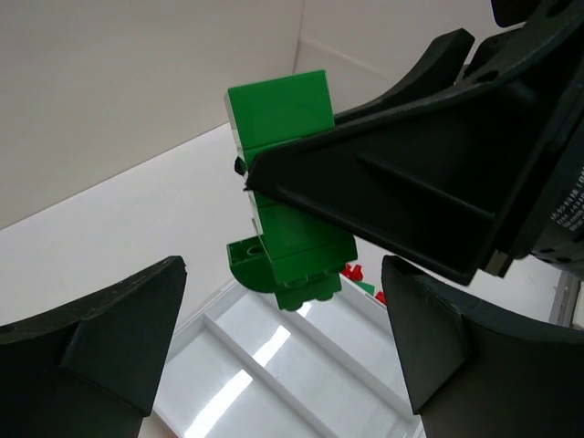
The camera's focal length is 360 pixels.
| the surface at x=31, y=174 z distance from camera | 49.4 cm |
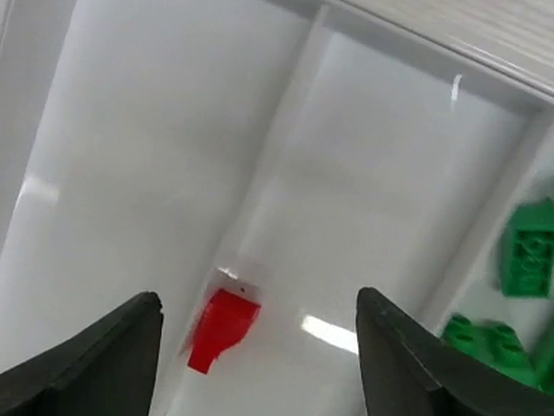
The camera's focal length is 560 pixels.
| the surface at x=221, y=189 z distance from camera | 22.8 cm |
